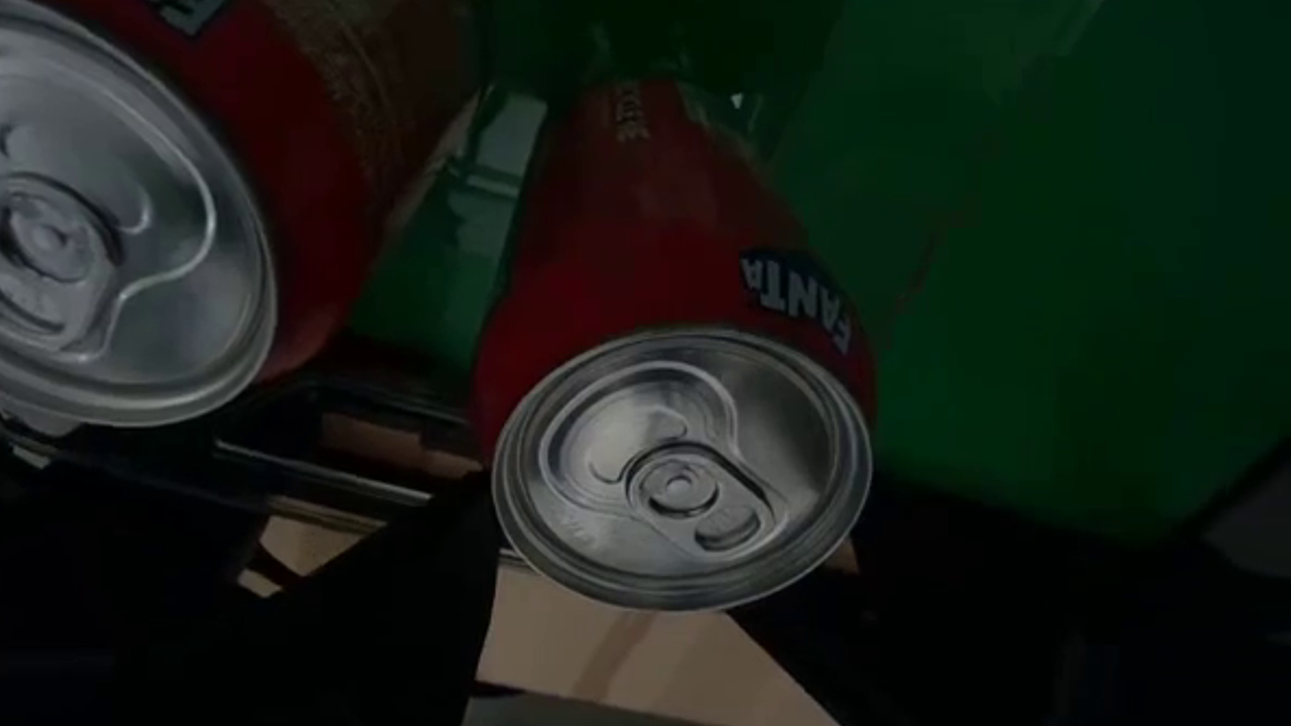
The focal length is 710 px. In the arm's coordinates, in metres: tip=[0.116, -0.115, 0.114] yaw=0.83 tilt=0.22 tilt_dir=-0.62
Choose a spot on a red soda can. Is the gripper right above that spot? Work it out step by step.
Red soda can: pixel (674, 368)
Where the gripper would land: (670, 505)
Gap right in the image ≈ -0.001 m
Gap up in the image ≈ 0.029 m
Image right, in the arm's axes = (cos(yaw), sin(yaw)) = (cos(0.83), sin(0.83)) = (0.675, 0.738)
Image up, in the arm's axes = (-sin(yaw), cos(yaw)) = (-0.738, 0.675)
Move = gap right * image right + gap up * image up = -0.001 * (0.675, 0.738) + 0.029 * (-0.738, 0.675) = (-0.022, 0.019) m
New position = tip + move = (0.116, -0.115) + (-0.022, 0.019) = (0.094, -0.096) m
Distance to move = sqrt((-0.022)^2 + 0.019^2) = 0.029 m
Lined up (within 0.02 m)? 0.029 >= 0.02, so no
